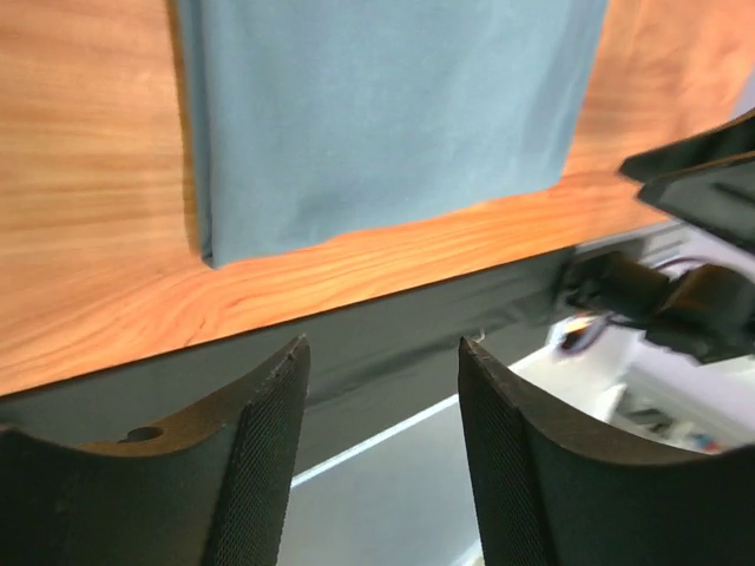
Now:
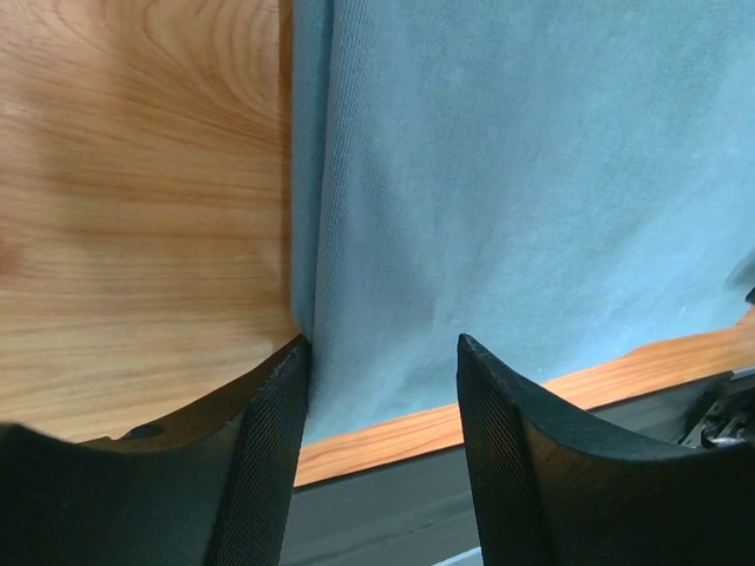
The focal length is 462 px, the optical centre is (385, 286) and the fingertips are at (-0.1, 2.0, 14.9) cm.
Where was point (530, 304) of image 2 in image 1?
[386, 137]
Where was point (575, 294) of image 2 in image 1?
[420, 129]
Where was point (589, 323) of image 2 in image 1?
[438, 158]
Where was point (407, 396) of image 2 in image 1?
[303, 227]
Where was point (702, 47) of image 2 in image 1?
out of view
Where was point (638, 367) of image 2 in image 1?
[493, 220]
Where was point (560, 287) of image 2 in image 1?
[407, 121]
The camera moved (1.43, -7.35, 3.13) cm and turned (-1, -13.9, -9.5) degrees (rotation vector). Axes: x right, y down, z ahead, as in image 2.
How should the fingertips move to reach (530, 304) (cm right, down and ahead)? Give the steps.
Same point in image 1: (386, 137)
Lens distortion: small
Without the rotation = (386, 137) rotated by (1, 13.9, 9.5) degrees = (527, 134)
Parallax in y = 134 - 304 = -170 px
Pixels from centre = 134 - 286 = -152 px
Depth = (focal length * move down - pixels from centre * move ahead) / parallax = (462 * (-7.35) - (-152) * 3.13) / (-170) = (-3395.7 - (-475.76)) / (-170) = -2919.94 / (-170) = 17.2 cm
Right of the camera = (x - centre x) * depth / focal length = (530 - 385) * 17.2 / 462 = 5.4 cm
Down from the camera = (y - centre y) * depth / focal length = (304 - 286) * 17.2 / 462 = 0.7 cm
Offset = (right, down, depth) - fingertips = (5.4, 0.7, 17.2) - (-0.1, 2.0, 14.9) = (5.5, -1.3, 2.3) cm
Between the fingers? no
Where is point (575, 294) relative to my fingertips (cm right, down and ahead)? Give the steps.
Same point in image 1: (420, 129)
Lens distortion: small
Without the rotation = (420, 129) rotated by (1, 13.9, 9.5) degrees = (566, 129)
Parallax in y = 129 - 294 = -165 px
Pixels from centre = 129 - 286 = -157 px
Depth = (focal length * move down - pixels from centre * move ahead) / parallax = (462 * (-7.35) - (-157) * 3.13) / (-165) = (-3395.7 - (-491.41)) / (-165) = -2904.29 / (-165) = 17.6 cm
Right of the camera = (x - centre x) * depth / focal length = (575 - 385) * 17.6 / 462 = 7.2 cm
Down from the camera = (y - centre y) * depth / focal length = (294 - 286) * 17.6 / 462 = 0.3 cm
Offset = (right, down, depth) - fingertips = (7.2, 0.3, 17.6) - (-0.1, 2.0, 14.9) = (7.3, -1.7, 2.7) cm
Between the fingers? no
